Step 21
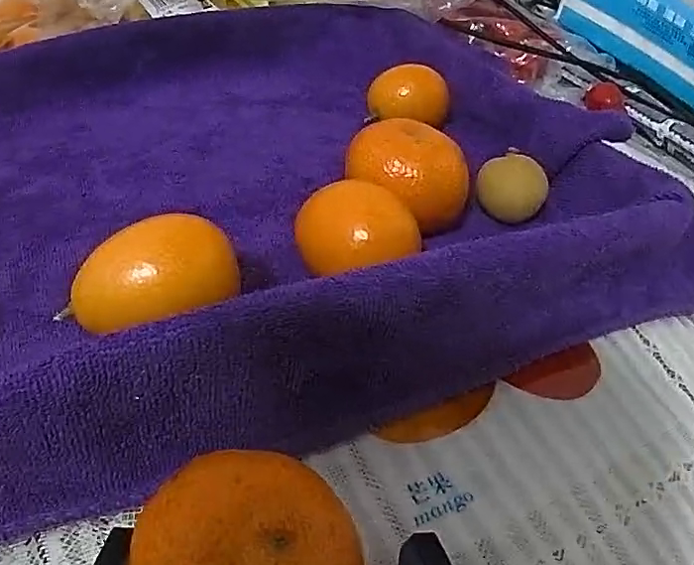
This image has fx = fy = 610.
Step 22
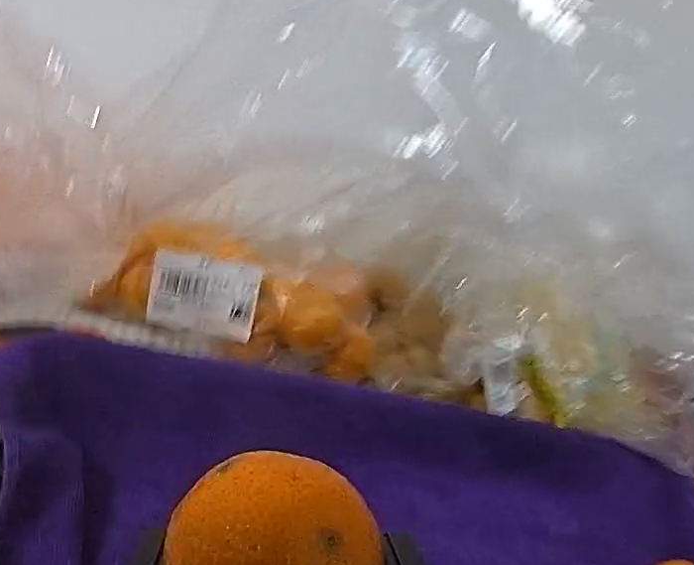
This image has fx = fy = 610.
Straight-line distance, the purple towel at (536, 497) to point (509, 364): 71 mm.
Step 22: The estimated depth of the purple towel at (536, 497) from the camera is 284 mm.
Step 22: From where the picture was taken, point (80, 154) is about 181 mm away.
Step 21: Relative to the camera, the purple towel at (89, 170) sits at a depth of 214 mm.
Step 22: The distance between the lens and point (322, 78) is 205 mm.
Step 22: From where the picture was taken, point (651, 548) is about 277 mm away.
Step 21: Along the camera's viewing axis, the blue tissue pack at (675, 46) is 330 mm out.
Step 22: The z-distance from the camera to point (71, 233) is 194 mm.
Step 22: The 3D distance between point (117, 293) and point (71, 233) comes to 103 mm.
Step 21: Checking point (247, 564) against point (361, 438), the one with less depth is point (247, 564).
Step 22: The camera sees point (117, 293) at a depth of 292 mm.
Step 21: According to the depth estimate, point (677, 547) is 130 mm from the camera.
